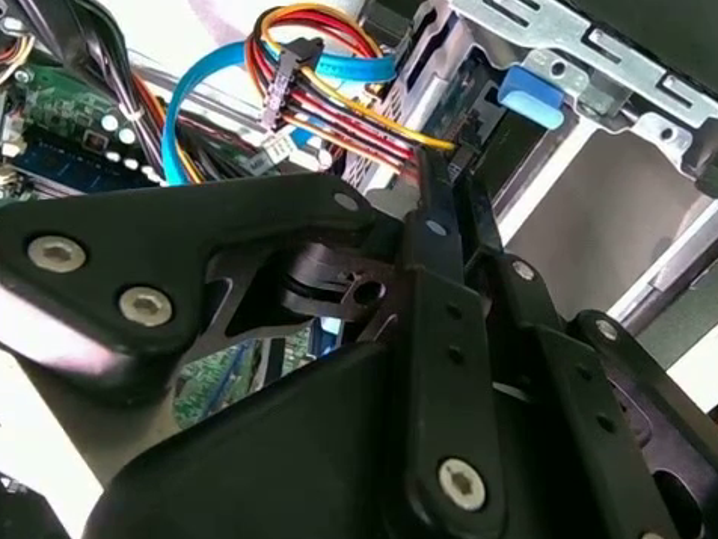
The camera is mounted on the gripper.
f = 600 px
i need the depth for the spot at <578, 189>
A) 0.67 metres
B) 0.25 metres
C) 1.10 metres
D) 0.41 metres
B
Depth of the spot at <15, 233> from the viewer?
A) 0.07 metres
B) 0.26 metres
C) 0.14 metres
A
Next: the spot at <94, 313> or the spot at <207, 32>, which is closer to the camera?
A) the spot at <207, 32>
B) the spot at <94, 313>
B
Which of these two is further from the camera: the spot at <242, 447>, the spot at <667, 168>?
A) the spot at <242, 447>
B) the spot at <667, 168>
B
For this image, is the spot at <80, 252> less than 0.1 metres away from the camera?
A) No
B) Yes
B
